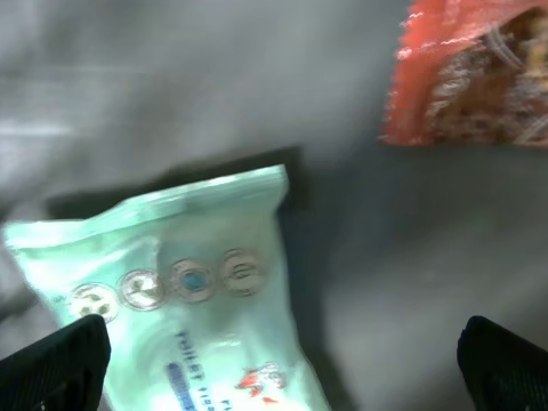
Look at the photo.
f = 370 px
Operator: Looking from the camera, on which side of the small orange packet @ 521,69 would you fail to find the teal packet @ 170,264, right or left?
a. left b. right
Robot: b.
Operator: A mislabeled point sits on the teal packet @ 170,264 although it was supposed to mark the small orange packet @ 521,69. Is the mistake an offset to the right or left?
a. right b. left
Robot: b.
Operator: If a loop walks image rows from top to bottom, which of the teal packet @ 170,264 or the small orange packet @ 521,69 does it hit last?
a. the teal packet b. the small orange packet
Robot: a.
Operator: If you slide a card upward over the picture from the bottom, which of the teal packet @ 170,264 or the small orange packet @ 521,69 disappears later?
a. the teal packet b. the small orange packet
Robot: b.
